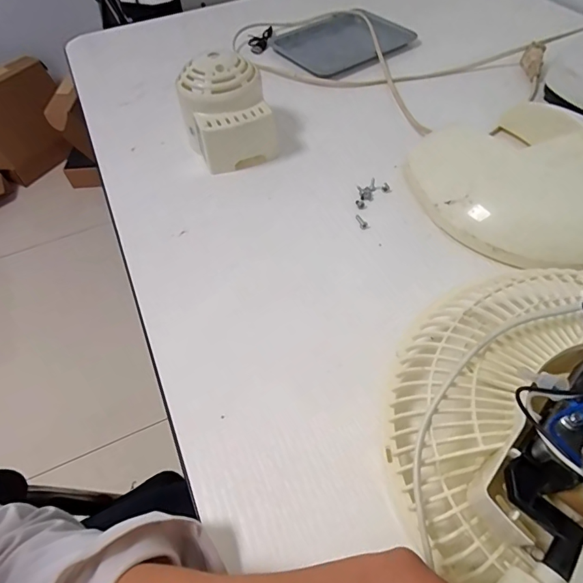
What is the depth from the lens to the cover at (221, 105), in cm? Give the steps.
Opposite edges: (209, 52), (243, 167)
Real size parallel to the image plane ~ 11.8 cm
Size in pixels = sqrt((243 - 209)**2 + (167 - 52)**2) = 120 px
Focal length ~ 410 px
Distance from the camera = focal length * real size / size in pixels = 410 * 11.8 / 120 = 40.3 cm
